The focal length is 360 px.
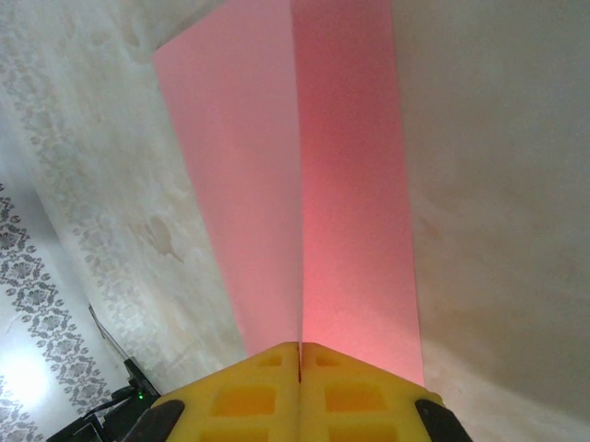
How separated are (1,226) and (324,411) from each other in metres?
0.756

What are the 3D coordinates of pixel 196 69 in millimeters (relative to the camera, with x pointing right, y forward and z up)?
(-32, 116, 50)

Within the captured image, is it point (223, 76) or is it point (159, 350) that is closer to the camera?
point (223, 76)

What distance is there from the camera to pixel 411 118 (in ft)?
0.232

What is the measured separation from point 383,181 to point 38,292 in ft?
2.561

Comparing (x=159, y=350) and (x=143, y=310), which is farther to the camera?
(x=159, y=350)

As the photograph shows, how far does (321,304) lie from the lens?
0.116 metres

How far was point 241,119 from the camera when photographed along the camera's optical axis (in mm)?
109

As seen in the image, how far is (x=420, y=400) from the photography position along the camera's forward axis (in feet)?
0.207

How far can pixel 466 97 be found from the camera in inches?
2.44

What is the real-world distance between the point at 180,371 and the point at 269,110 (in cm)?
30.1

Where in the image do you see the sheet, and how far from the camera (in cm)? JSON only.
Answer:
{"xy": [350, 212], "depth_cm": 9.1}

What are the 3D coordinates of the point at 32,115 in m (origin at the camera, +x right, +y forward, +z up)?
(-0.259, 0.354, 0.108)

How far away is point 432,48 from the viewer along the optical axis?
6.3 cm

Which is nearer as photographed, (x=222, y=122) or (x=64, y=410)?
(x=222, y=122)

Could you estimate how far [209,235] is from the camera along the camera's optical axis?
0.161 meters

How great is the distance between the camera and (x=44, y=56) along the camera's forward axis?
23.8 centimetres

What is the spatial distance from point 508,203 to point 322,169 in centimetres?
4.3
